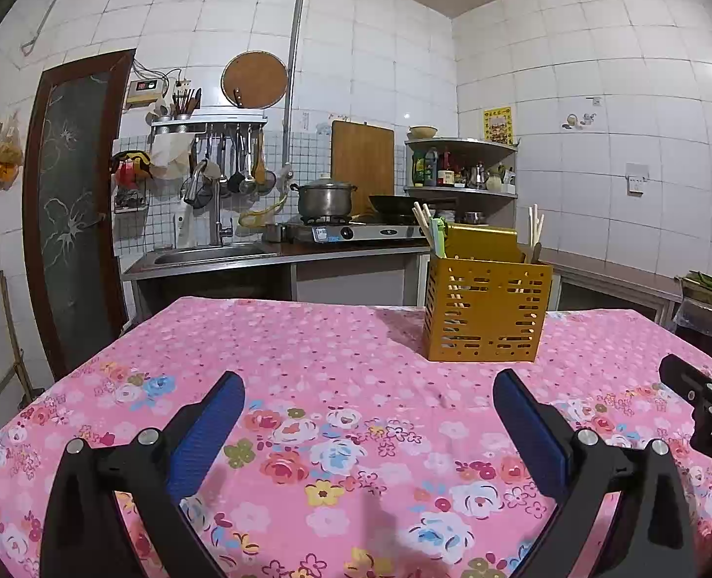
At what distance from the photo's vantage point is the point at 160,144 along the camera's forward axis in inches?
40.95

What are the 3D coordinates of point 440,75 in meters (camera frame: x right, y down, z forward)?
(0.633, -1.653, 1.858)

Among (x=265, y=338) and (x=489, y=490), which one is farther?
(x=265, y=338)

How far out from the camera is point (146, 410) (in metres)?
0.225

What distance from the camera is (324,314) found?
0.501m

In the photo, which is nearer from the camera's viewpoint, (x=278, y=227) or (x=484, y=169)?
(x=278, y=227)

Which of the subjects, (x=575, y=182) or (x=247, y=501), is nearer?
(x=247, y=501)

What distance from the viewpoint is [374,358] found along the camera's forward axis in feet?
1.191

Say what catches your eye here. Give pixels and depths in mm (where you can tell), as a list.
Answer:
- pot (324, 199): 1276 mm
- yellow slotted utensil holder (488, 309): 341 mm
- pink floral tablecloth (317, 368): 336 mm
- dark door (72, 197)
- sink (210, 254)

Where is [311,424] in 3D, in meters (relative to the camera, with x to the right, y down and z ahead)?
(-0.039, 0.118, 0.245)

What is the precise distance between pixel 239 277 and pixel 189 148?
706mm

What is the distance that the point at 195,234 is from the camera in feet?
4.468

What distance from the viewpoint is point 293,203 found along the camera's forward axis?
158.0 centimetres

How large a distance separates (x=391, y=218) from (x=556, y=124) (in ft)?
4.063

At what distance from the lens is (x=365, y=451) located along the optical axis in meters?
0.214

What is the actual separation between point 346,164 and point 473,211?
979 mm

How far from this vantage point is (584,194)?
132.0 cm

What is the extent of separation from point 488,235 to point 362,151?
4.981ft
